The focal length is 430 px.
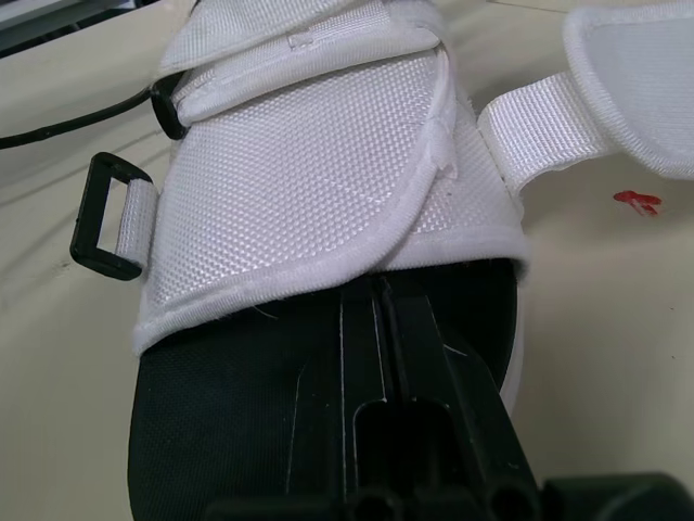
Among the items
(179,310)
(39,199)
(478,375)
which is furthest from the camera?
(39,199)

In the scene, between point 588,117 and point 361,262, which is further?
point 588,117

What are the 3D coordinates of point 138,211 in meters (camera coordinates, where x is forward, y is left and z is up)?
(0.103, 0.052, 0.013)

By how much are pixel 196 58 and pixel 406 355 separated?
95 mm

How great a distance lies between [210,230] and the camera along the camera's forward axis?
0.093m

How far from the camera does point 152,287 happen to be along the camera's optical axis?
0.308 feet

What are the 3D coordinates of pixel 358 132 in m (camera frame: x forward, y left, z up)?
(0.097, -0.002, 0.030)

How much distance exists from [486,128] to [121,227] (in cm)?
9.8

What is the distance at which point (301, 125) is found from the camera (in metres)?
0.104

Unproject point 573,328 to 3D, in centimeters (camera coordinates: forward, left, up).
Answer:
(11.4, -6.0, -1.8)

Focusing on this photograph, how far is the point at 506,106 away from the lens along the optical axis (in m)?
0.116

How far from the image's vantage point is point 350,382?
0.064 m

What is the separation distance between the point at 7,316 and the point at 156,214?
96 mm

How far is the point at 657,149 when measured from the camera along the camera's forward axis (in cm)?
9.3

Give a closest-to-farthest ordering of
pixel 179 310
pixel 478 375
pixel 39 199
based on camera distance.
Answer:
1. pixel 478 375
2. pixel 179 310
3. pixel 39 199

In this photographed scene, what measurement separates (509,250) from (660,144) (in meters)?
0.043

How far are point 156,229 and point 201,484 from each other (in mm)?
59

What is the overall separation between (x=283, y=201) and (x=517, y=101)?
71 millimetres

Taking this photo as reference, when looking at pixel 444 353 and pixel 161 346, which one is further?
pixel 161 346

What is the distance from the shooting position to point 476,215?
0.089m

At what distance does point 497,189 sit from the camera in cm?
10.0

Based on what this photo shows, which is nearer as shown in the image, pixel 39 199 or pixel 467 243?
pixel 467 243

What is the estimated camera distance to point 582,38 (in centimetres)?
10.3
